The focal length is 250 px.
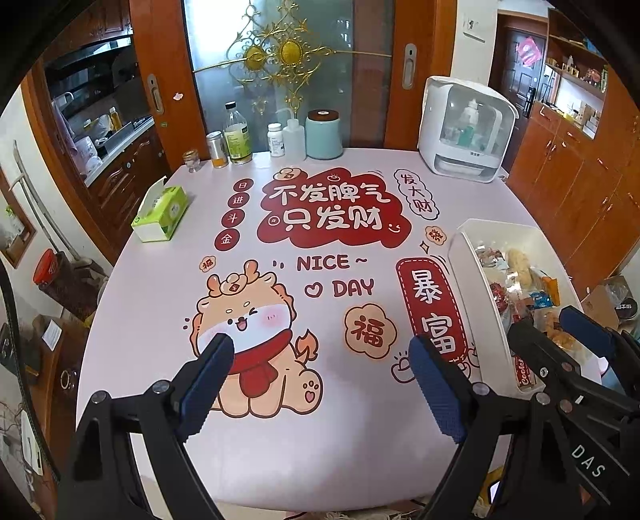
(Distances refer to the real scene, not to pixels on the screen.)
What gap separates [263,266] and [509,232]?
494 millimetres

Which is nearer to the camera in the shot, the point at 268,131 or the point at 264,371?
the point at 264,371

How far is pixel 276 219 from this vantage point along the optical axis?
0.503m

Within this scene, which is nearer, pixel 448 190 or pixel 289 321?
pixel 289 321

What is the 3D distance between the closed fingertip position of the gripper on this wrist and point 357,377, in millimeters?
217

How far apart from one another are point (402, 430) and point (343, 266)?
0.281 metres

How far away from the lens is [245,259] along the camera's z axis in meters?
0.441

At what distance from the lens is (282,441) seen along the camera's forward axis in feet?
0.847

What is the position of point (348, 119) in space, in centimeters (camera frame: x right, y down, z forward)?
(9.8, -49.2, 68.5)

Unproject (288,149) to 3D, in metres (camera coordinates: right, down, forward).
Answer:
(-0.086, -0.345, 0.636)

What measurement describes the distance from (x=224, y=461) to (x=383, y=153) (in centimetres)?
83.4

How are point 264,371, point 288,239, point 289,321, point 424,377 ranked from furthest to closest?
1. point 288,239
2. point 289,321
3. point 264,371
4. point 424,377

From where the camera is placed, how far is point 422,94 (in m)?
0.562

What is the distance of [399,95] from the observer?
0.578m

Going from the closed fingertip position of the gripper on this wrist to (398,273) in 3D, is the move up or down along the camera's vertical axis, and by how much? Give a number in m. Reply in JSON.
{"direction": "up", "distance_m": 0.032}

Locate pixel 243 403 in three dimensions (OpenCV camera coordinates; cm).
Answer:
(-10.2, 17.8, 28.9)

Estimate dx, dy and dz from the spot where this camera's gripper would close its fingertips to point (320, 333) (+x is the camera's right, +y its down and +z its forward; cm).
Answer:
(0.3, 5.5, 22.3)

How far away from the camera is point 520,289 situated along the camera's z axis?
279mm

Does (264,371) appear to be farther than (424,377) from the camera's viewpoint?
Yes

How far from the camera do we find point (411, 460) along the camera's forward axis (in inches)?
9.17

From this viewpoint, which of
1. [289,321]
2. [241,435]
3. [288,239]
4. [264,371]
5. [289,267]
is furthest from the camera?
[288,239]

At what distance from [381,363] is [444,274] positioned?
0.209 metres

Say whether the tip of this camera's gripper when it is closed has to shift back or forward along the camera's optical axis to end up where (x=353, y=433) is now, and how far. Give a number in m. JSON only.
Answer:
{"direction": "forward", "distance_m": 0.133}

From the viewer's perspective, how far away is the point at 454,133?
0.513 meters

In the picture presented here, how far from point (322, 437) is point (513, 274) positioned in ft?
1.182

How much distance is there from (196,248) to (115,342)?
25.9 centimetres

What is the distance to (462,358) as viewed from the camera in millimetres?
314
